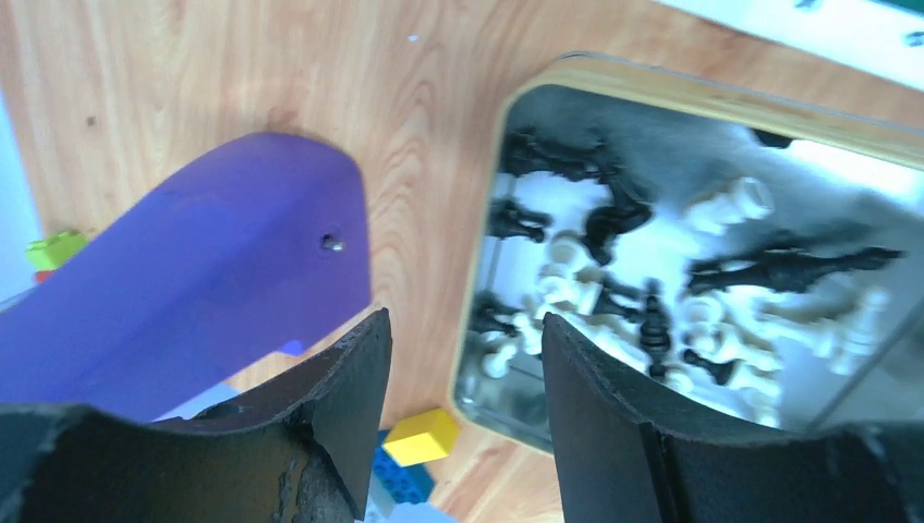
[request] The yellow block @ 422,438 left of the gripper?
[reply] Yes.
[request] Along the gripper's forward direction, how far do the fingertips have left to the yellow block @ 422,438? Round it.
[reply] Looks like 0.03 m.
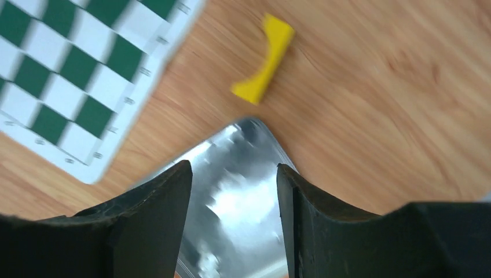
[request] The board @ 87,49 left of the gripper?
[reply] Yes.
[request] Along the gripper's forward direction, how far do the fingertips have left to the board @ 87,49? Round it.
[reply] Looks like 0.15 m.
